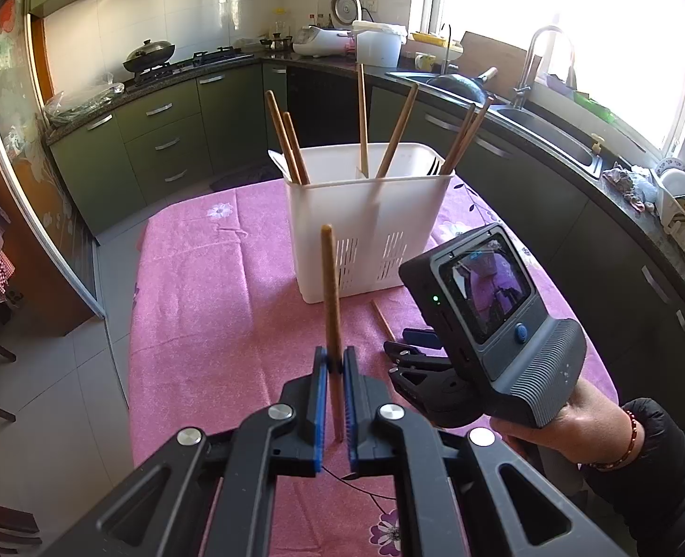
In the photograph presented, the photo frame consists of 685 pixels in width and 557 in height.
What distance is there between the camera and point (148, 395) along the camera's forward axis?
23.4cm

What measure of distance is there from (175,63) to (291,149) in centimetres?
196.6

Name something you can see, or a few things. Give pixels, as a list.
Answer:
- slender brown wooden chopstick (330, 297)

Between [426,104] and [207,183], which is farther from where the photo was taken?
[207,183]

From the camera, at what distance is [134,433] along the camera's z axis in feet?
0.67

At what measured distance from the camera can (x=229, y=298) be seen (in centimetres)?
32.0

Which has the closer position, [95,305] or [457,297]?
[457,297]

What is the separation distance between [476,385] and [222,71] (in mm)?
1755

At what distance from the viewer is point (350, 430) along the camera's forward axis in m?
0.08

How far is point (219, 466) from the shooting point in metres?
0.06

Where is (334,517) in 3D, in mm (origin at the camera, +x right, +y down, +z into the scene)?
(-5, 203, 184)

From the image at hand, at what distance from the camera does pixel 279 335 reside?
296mm

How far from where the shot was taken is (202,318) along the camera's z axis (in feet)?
0.99

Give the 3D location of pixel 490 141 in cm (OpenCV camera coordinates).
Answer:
(42.1, -38.8, 67.6)

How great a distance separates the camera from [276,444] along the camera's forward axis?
6.8 cm

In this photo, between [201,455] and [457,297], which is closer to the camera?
[201,455]

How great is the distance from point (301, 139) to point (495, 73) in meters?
1.05
